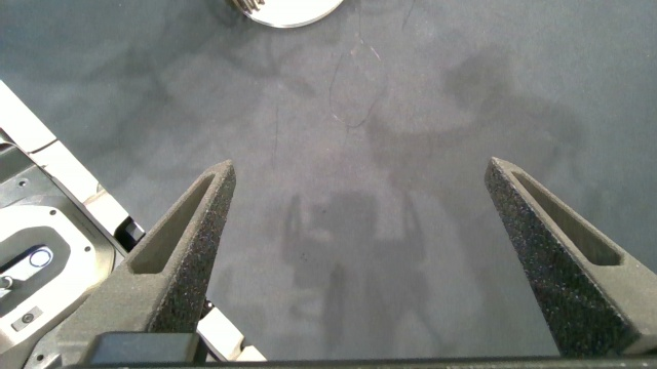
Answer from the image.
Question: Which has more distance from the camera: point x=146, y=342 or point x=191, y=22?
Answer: Point x=191, y=22.

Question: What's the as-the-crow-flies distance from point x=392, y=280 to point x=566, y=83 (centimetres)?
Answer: 23.6 cm.

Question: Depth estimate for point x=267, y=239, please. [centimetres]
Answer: 31.6 cm.

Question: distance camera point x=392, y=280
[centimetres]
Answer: 30.6 cm.

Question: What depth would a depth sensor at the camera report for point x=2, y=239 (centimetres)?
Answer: 37.2 cm.

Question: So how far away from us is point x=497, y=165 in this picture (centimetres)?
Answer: 11.4 cm.

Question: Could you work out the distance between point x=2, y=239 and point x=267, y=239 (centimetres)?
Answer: 31.4 cm.

